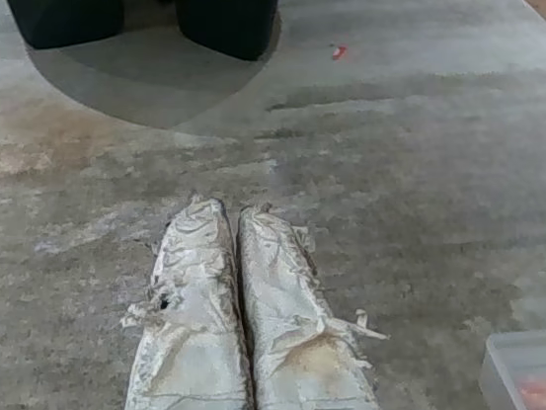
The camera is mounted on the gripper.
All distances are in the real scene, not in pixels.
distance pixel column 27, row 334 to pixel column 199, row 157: 0.458 m
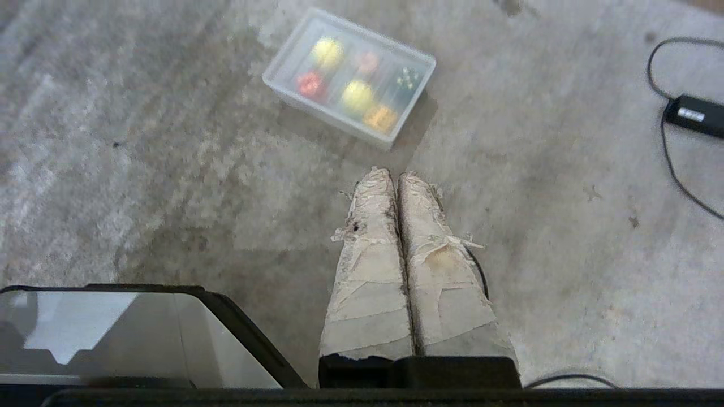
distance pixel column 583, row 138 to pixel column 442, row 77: 0.286 m
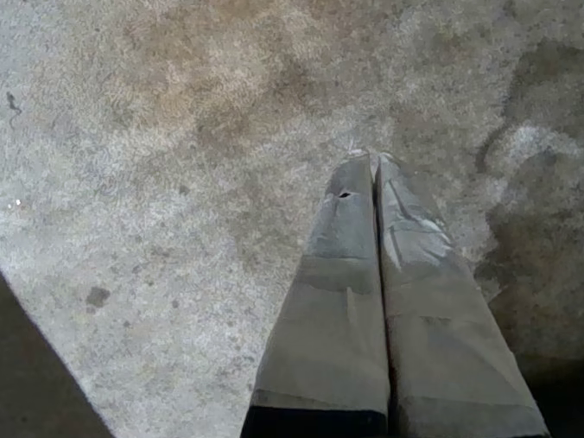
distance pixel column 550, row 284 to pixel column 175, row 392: 0.367 m
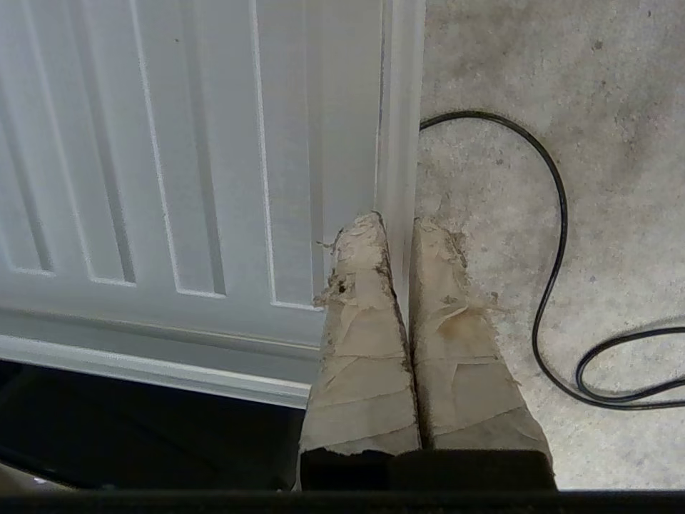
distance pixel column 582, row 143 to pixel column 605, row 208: 0.067 m
